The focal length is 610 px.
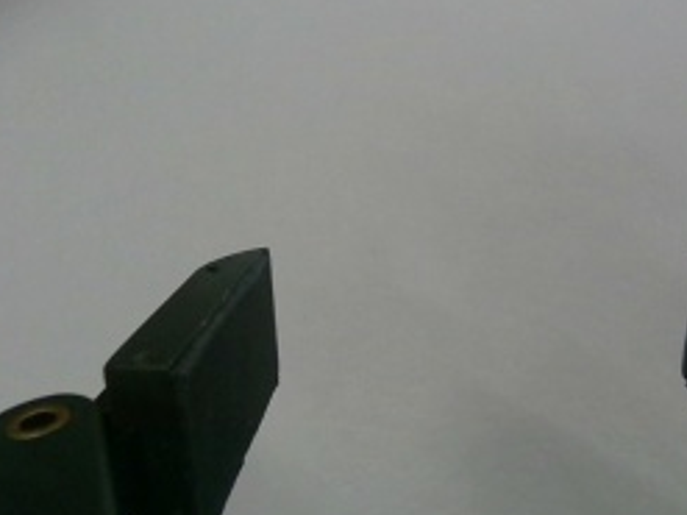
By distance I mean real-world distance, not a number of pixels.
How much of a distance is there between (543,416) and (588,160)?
3.36 inches

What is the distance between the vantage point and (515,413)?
15.0 centimetres

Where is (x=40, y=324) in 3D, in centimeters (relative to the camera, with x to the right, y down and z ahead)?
(-9.3, 2.1, 20.1)

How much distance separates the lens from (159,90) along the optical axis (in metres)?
0.25

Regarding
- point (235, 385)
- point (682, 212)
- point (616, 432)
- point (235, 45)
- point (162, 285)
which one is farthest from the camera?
point (235, 45)

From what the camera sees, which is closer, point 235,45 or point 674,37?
point 674,37

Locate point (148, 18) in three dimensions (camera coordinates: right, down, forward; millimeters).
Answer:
(-83, -104, 275)

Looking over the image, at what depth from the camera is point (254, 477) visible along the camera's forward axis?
15.9 cm

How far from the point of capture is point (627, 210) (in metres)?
0.17

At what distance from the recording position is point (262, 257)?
0.321ft

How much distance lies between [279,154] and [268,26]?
0.07m

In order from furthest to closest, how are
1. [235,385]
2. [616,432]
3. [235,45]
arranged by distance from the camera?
1. [235,45]
2. [616,432]
3. [235,385]

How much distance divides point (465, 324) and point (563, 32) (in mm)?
124

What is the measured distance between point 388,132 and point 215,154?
6.2 cm

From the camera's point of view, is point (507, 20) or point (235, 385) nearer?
point (235, 385)

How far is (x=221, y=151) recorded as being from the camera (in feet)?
0.73

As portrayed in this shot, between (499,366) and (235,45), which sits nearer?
(499,366)

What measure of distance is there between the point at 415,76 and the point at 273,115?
54 mm

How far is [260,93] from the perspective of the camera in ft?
0.77

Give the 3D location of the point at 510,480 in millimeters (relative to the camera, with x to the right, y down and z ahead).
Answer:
(41, 54, 142)

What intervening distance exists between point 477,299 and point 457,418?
35 mm

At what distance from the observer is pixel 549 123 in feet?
0.64

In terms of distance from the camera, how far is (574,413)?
0.15m
